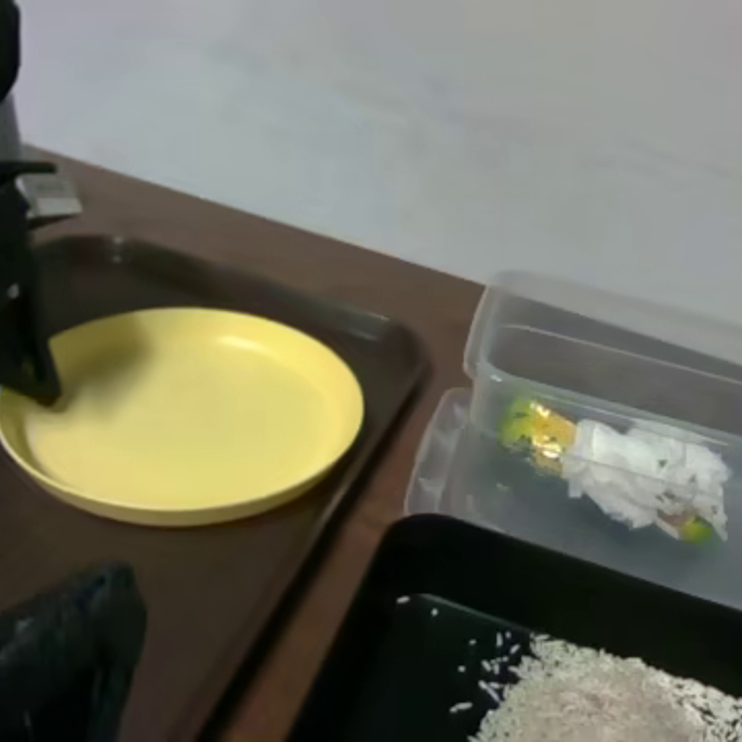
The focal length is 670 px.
forward distance from fingertips along the tool axis to the pale yellow plate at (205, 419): 25.6cm
the pale yellow plate left/right from fingers: 14.3cm left
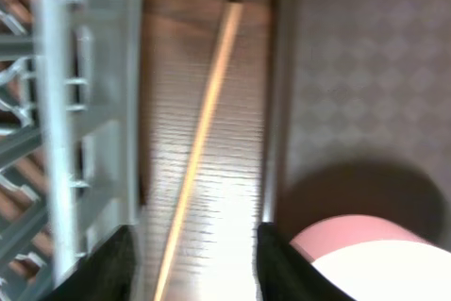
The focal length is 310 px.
forward distance from fingertips along the tool axis to the thin wooden chopstick: 11.7cm
the thin wooden chopstick left/right from fingers: 2.5cm right
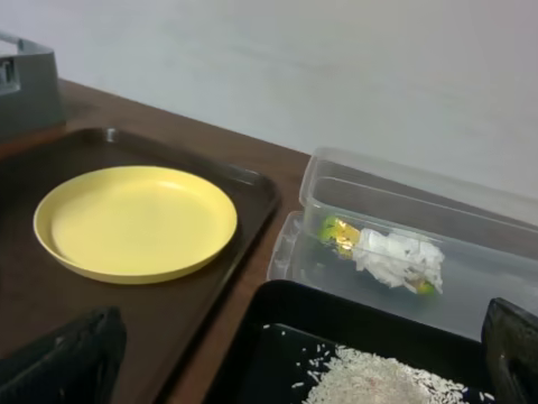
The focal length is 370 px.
forward distance from fingertips along the tool axis to the pale yellow plate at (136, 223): 25.5cm
the pale yellow plate left/right from fingers: 16.5cm left
